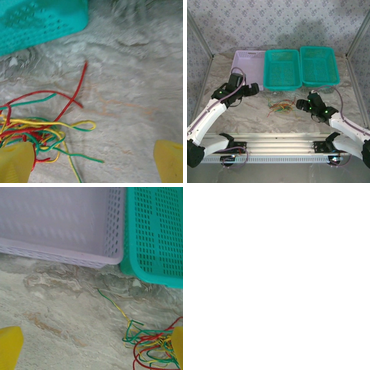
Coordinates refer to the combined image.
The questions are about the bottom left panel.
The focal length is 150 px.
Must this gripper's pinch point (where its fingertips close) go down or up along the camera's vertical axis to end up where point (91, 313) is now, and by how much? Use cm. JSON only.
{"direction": "down", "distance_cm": 3.1}

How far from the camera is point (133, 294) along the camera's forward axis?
0.318 metres

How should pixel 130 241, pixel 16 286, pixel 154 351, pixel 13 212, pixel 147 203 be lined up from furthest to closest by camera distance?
pixel 147 203
pixel 154 351
pixel 13 212
pixel 16 286
pixel 130 241

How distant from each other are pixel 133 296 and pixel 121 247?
127 millimetres

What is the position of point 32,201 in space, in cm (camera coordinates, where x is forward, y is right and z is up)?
(29.7, -11.6, 15.3)

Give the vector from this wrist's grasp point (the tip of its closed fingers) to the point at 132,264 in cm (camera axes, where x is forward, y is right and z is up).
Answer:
(11.6, 5.3, 5.4)

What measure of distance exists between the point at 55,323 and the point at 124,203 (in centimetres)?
23.7

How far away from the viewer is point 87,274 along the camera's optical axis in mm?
299

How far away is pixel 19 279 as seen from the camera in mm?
264

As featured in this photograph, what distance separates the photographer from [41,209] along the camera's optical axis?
0.299 m

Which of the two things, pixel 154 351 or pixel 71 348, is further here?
pixel 154 351

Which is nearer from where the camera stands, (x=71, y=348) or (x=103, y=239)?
(x=71, y=348)

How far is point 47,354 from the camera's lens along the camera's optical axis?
0.251m

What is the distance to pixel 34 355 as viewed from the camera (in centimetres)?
24.6

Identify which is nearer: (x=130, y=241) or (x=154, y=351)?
(x=130, y=241)

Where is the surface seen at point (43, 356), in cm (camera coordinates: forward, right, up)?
(25.0, -8.0, -13.0)

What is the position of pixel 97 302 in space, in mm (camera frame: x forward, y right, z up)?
(293, 12, -47)

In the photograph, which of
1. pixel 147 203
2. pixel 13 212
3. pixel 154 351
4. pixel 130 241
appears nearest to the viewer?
pixel 130 241

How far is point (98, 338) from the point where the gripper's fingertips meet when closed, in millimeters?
202

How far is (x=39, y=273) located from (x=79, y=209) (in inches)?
6.45

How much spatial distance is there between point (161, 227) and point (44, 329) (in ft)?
1.165

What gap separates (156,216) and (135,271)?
247 mm

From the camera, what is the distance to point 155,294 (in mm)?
331

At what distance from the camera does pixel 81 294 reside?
28.8 centimetres

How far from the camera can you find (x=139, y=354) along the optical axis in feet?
0.923

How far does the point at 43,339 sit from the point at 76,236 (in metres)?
0.204

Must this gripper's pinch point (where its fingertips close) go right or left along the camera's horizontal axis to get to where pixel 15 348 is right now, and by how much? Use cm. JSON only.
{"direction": "left", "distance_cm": 4.8}
